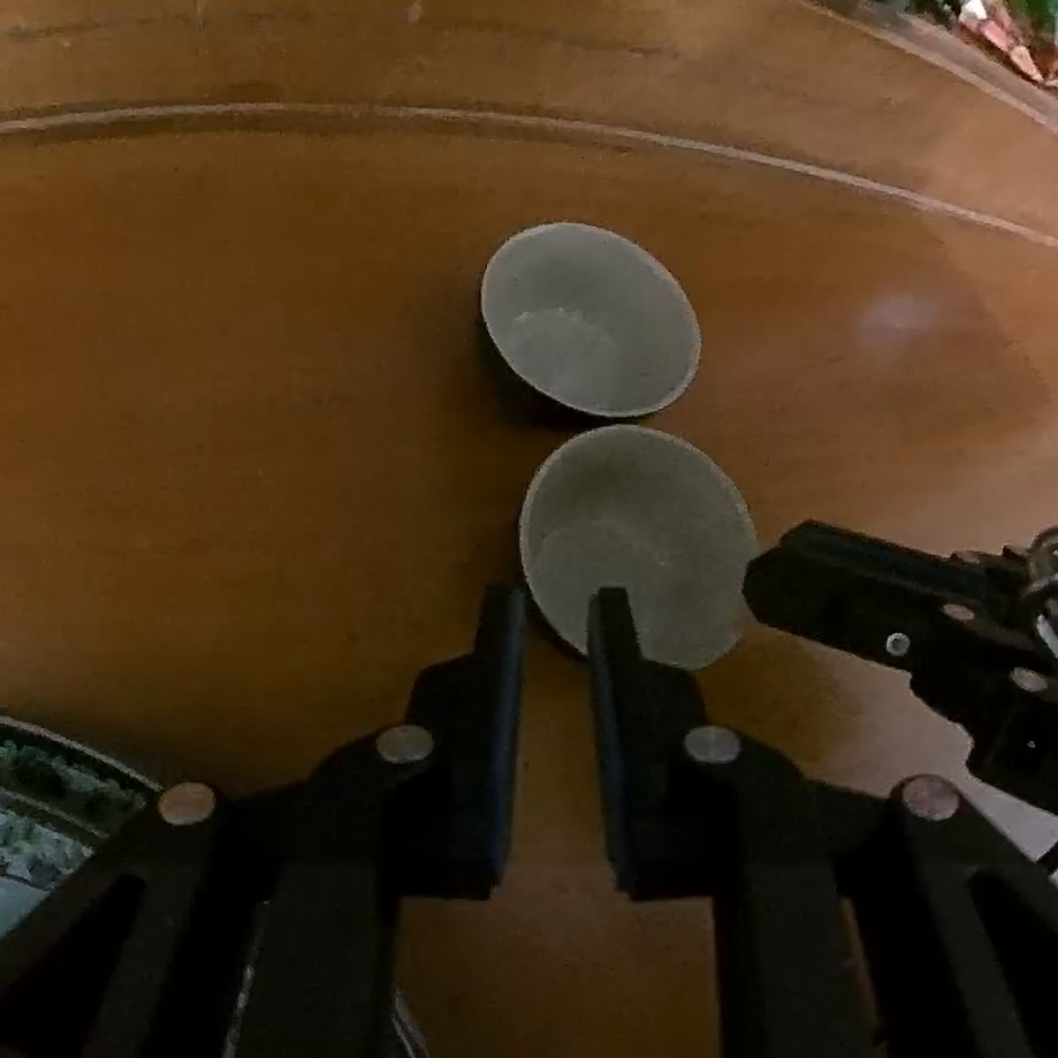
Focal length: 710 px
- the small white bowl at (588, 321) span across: 5.9cm
